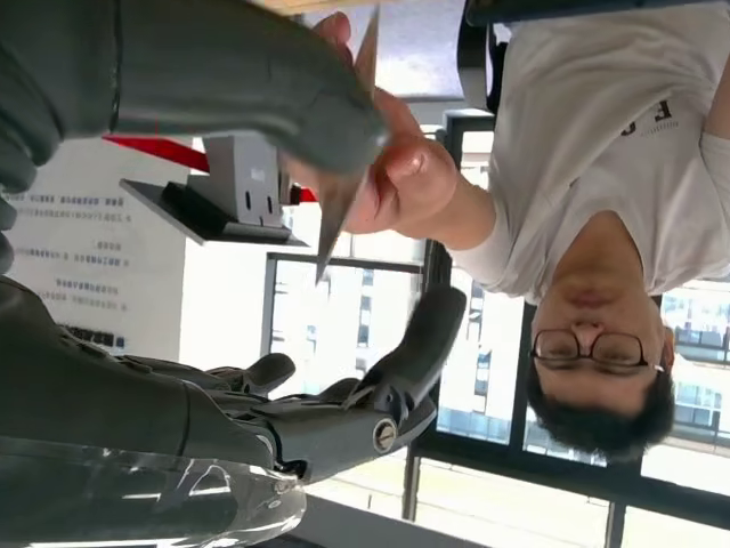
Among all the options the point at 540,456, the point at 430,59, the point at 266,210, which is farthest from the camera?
the point at 540,456

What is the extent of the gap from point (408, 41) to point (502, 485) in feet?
9.771

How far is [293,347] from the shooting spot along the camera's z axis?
398.9cm

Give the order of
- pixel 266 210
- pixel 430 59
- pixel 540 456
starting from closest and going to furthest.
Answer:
pixel 266 210 < pixel 430 59 < pixel 540 456

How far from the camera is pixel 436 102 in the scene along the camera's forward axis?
10.847 feet

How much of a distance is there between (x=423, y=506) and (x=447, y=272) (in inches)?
70.21

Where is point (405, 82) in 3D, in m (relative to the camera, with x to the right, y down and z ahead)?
(0.244, -1.157, 2.990)

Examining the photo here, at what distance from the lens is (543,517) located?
3435mm

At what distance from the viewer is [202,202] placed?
1244mm

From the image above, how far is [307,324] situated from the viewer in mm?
3948

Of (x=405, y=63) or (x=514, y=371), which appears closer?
(x=405, y=63)

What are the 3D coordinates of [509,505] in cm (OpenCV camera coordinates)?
(102.9, 165.1, 350.8)

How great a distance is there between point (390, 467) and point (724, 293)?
254.5 centimetres

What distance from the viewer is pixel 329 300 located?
3890 millimetres

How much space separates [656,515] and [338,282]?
266.2 cm

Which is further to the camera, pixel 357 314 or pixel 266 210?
pixel 357 314

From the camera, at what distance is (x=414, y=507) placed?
3720 mm

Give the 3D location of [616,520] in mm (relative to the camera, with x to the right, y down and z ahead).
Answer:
(1673, 1638, 3286)

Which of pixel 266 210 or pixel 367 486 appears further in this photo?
pixel 367 486

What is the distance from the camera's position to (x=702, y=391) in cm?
313.0

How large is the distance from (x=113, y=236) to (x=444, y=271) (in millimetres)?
2288

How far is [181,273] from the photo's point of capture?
9.983 ft

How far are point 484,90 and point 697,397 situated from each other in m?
3.041
